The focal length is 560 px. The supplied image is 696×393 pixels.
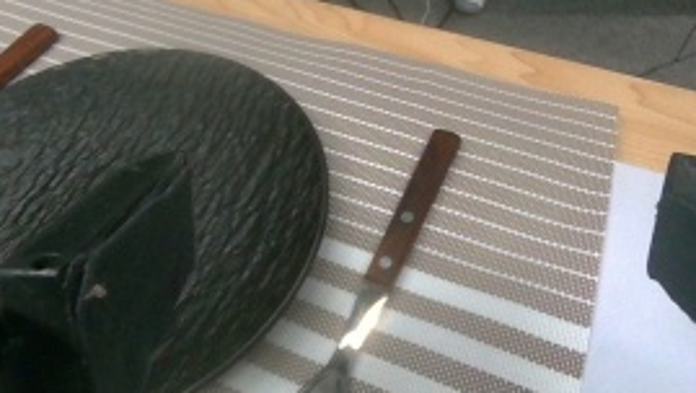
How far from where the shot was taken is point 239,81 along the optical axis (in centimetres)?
30.8

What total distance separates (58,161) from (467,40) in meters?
0.270

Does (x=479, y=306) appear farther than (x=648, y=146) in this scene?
No

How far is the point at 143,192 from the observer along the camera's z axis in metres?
0.078

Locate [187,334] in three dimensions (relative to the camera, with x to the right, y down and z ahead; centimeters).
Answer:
(-6.4, 5.5, 23.4)

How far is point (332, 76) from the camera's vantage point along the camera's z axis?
1.134 feet

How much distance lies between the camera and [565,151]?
0.303 meters

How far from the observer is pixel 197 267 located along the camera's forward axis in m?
0.257

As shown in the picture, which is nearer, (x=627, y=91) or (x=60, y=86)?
(x=60, y=86)

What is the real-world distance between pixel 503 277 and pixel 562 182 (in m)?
0.068

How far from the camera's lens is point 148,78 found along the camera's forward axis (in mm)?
315

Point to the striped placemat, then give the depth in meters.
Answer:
[492,164], 0.298 meters

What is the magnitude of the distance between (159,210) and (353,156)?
0.749ft

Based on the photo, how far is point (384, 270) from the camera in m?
0.256

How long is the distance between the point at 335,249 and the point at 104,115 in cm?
14.8

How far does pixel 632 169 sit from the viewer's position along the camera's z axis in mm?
294

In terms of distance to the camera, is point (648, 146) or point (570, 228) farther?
point (648, 146)

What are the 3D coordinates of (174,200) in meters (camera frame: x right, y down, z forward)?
(-0.025, 0.000, 0.084)
